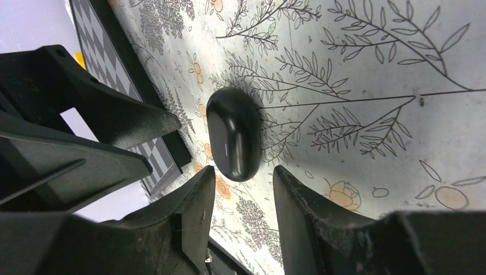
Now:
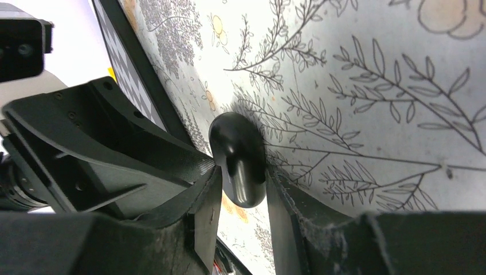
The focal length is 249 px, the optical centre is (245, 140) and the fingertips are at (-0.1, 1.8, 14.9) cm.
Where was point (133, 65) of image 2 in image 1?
[111, 42]
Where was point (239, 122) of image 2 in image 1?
[237, 94]
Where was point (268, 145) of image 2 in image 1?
[259, 108]
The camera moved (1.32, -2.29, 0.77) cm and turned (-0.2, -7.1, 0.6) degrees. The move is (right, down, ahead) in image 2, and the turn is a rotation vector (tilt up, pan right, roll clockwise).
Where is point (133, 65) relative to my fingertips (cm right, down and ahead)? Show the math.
Match in image 1: (111, 42)
Lens distortion: small
Corrected for the turn = (111, 42) rotated by (0.2, 7.1, -0.6) degrees = (147, 48)
Shift in y = 48 - 65 = -17 px
Pixels from centre = 48 - 140 = -92 px
Depth = (focal length × move down - pixels from centre × move ahead) / shift = (249 × (-2.29) - (-92) × 0.77) / (-17) = (-570.21 - (-70.84)) / (-17) = -499.37 / (-17) = 29.4 cm
Right of the camera ≈ -13.4 cm
Down from the camera ≈ -9.0 cm
From the fingertips = (right, down, depth) - fingertips = (-13.4, -9.0, 29.4) - (-0.1, 1.8, 14.9) = (-13.3, -10.8, 14.5) cm
If I closed now, would that point be between the fingertips? no
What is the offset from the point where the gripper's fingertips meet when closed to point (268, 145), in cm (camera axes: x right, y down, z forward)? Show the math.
Match in image 1: (259, 108)
Lens distortion: small
Corrected for the turn = (259, 108) rotated by (0.2, 7.1, -0.6) degrees = (290, 106)
Shift in y = 106 - 145 = -39 px
Pixels from centre = 106 - 140 = -34 px
Depth = (focal length × move down - pixels from centre × move ahead) / shift = (249 × (-2.29) - (-34) × 0.77) / (-39) = (-570.21 - (-26.18)) / (-39) = -544.03 / (-39) = 13.9 cm
Right of the camera = (x - centre x) × depth / focal length = (268 - 245) × 13.9 / 249 = 1.3 cm
Down from the camera = (y - centre y) × depth / focal length = (145 - 140) × 13.9 / 249 = 0.3 cm
From the fingertips = (right, down, depth) - fingertips = (1.3, 0.3, 13.9) - (-0.1, 1.8, 14.9) = (1.4, -1.5, -1.0) cm
If I closed now, would that point be between the fingertips? maybe
